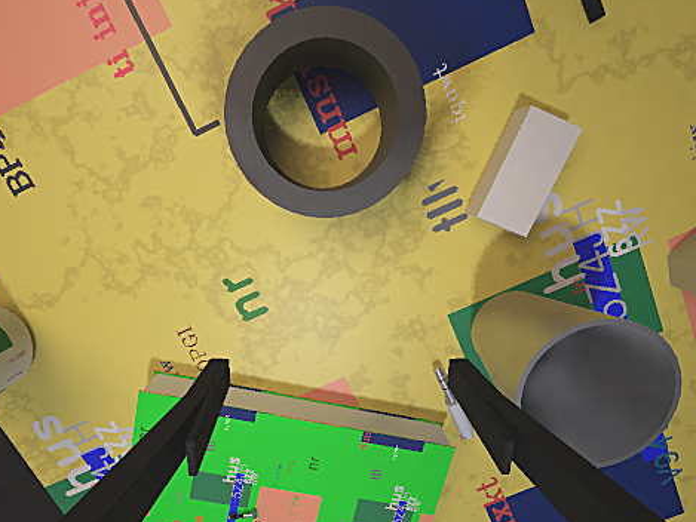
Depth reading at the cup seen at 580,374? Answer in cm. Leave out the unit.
23.1
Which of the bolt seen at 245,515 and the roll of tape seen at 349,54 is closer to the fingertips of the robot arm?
roll of tape
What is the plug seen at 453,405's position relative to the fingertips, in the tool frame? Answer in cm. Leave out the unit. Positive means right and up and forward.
(9.3, -10.0, 11.2)
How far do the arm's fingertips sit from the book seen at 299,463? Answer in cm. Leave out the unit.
16.4
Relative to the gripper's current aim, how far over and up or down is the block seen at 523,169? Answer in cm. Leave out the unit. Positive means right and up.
(12.0, 6.8)
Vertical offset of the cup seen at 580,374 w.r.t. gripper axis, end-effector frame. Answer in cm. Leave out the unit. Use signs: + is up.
-6.1
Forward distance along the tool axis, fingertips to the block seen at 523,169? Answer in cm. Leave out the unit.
10.9
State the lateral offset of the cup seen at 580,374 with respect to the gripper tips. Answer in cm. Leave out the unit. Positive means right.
16.3
